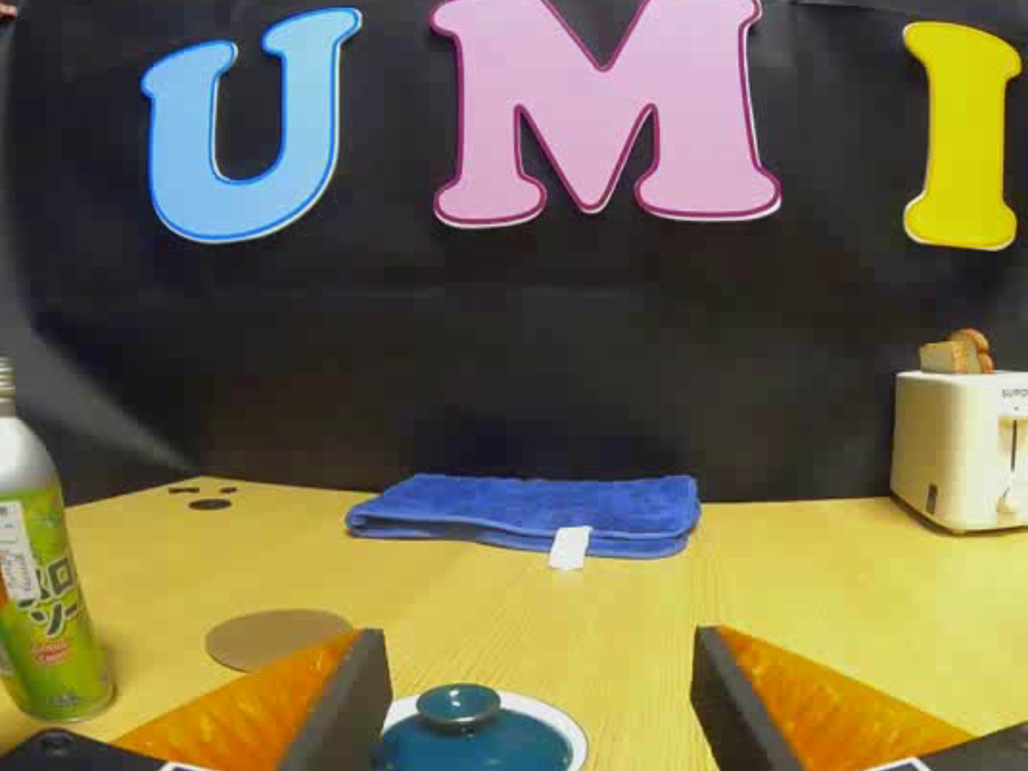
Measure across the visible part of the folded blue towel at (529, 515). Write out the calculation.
Real span ≈ 36.6 cm
Edges: (348, 514), (699, 517)
Apparent span = √((699 - 348)² + (517 - 514)²) = 351 px
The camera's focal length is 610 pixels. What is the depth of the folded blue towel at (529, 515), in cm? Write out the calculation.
Distance = focal length · real span / apparent span = 610 · 36.6 / 351 = 63.6 cm
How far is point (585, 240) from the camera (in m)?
0.654
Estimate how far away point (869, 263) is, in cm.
61.6
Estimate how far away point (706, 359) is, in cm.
67.2
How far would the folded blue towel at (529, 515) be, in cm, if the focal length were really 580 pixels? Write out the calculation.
Distance = focal length · real span / apparent span = 580 · 36.6 / 351 = 60.5 cm
